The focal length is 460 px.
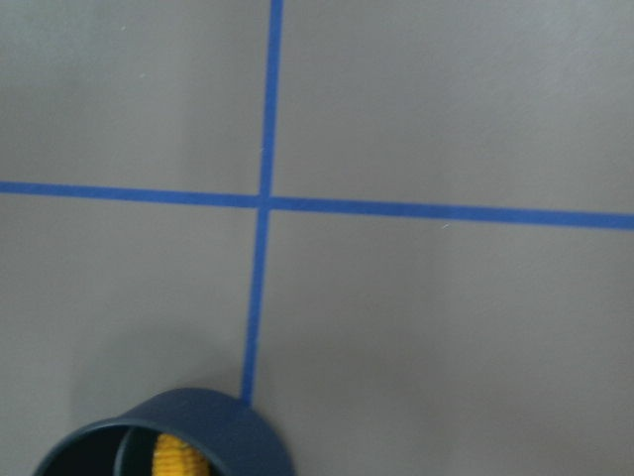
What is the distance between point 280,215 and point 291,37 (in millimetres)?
135

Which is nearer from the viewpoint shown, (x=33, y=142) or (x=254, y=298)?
(x=254, y=298)

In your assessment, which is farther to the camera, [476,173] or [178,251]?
[178,251]

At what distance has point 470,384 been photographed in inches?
12.38

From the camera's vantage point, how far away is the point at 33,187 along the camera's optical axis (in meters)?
0.390

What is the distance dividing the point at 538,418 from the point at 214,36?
36.4 centimetres

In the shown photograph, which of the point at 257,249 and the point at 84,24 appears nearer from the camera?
the point at 257,249

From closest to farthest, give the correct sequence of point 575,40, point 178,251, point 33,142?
point 575,40
point 178,251
point 33,142

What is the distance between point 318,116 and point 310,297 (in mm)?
134

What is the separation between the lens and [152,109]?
36.8 centimetres

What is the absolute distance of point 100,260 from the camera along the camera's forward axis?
0.376 m

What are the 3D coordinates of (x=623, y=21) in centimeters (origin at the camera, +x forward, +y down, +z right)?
(29.8, -14.1, 20.1)

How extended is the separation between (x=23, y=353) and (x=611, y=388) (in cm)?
45.4

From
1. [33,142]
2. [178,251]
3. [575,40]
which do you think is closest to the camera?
[575,40]

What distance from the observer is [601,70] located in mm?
300

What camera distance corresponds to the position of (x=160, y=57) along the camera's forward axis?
367mm

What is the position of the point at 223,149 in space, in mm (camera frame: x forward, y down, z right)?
(355, -68, -73)

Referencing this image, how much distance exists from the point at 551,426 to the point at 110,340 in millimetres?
335

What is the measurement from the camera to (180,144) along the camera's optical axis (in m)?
0.363

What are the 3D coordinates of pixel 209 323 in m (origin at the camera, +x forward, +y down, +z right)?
(0.355, 0.068, -0.084)

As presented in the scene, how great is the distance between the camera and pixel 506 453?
1.013 ft

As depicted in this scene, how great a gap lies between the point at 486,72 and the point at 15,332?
17.01 inches

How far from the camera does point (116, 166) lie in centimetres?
37.5
